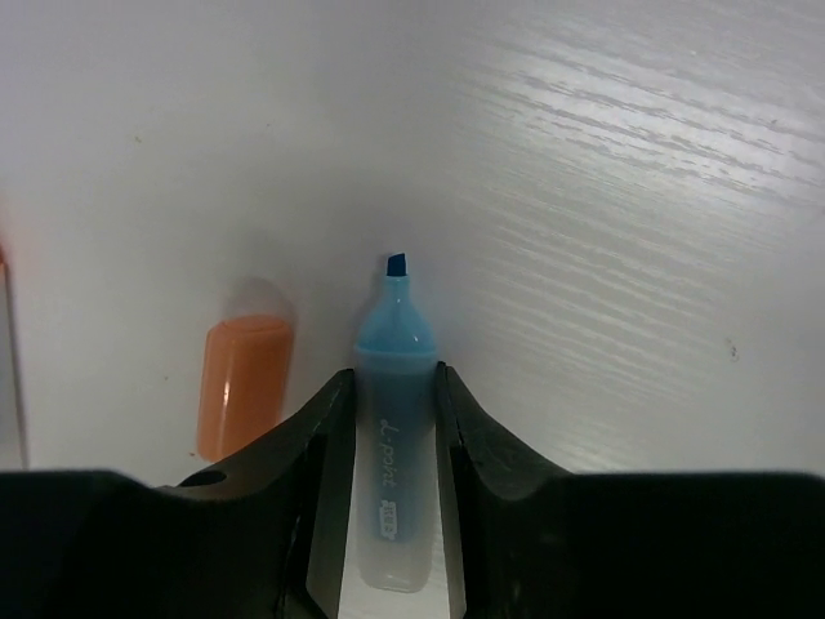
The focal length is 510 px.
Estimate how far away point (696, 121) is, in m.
0.127
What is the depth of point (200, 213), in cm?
14.5
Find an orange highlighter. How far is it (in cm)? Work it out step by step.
Location: (248, 355)
Opposite edges: (201, 383), (283, 393)
Size in the image = sqrt((283 - 201)**2 + (393 - 383)**2) = 83 px
Actual size ~ 2.3 cm
Distance = focal length * actual size / size in the image = 510 * 2.3 / 83 = 14.1 cm
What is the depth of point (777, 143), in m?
0.126
